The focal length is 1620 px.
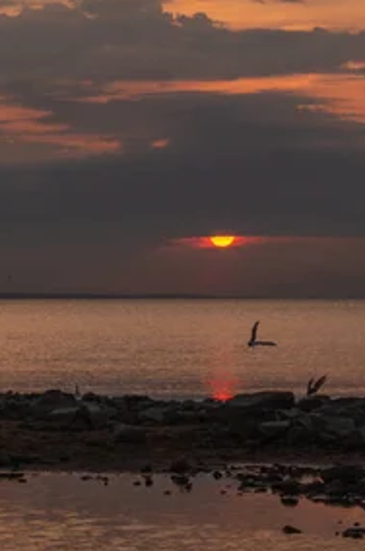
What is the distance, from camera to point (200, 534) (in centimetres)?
2975

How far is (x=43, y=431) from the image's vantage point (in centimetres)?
4989

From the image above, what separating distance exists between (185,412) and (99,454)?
35.9 feet

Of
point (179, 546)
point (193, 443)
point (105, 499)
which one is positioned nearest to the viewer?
point (179, 546)

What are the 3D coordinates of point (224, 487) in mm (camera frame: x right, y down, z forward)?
(967, 4941, 37543)

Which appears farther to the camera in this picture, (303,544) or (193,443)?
(193,443)

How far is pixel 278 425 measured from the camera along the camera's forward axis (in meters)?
47.3

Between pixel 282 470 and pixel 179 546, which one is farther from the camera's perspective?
pixel 282 470

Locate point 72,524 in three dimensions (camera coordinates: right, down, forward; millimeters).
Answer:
(-2124, 4816, 31198)

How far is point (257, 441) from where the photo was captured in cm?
4736

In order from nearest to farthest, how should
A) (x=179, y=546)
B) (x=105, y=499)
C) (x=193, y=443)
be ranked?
1. (x=179, y=546)
2. (x=105, y=499)
3. (x=193, y=443)

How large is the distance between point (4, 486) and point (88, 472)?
359 centimetres

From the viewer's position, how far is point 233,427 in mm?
48555

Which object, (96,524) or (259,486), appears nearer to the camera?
(96,524)

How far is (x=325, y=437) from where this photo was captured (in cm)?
4635

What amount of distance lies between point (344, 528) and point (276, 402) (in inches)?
910

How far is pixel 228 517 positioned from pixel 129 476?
823 centimetres

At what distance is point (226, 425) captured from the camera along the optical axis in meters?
50.8

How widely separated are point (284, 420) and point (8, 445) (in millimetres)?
9422

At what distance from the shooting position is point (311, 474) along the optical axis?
1601 inches

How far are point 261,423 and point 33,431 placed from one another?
7.20m

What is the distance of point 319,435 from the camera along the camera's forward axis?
153 ft

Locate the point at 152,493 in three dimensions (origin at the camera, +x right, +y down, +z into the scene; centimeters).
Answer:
(-69, 494, 3659)
